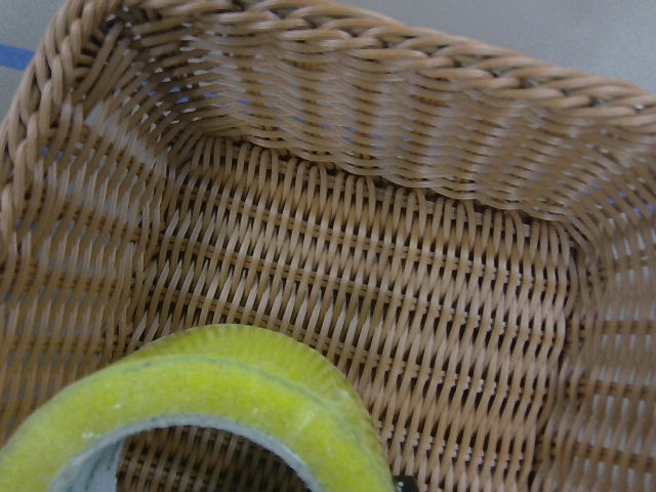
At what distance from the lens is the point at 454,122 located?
6.54 inches

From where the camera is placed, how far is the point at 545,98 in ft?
0.485

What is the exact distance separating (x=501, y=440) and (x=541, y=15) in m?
0.191

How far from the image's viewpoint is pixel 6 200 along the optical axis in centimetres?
14.2

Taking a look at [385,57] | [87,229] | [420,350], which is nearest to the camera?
[385,57]

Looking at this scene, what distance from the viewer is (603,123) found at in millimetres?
151

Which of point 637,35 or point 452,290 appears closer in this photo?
point 452,290

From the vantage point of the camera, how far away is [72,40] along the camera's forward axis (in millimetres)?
149

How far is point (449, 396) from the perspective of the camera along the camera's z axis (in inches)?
7.61

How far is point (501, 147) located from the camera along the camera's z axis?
17.2 centimetres

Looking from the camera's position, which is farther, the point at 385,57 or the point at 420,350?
the point at 420,350

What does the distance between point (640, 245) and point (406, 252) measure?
88mm

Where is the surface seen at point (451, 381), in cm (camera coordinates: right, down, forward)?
(5.0, 5.4, 19.1)

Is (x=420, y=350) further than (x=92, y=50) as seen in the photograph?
Yes

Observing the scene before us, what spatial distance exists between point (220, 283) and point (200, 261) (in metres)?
0.012

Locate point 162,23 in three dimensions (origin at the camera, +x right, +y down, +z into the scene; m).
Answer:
(-0.055, -0.074, 0.157)

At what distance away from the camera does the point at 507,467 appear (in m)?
0.190

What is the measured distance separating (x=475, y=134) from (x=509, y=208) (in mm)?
48

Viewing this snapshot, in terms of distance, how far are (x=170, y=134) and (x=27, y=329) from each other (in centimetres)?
9.0

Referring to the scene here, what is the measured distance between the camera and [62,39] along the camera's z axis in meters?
0.149

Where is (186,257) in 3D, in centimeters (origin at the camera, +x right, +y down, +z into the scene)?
(-5.9, 0.4, 19.7)

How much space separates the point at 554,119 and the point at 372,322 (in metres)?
0.100

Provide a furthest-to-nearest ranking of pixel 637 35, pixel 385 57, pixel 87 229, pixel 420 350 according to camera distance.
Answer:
pixel 637 35, pixel 420 350, pixel 87 229, pixel 385 57
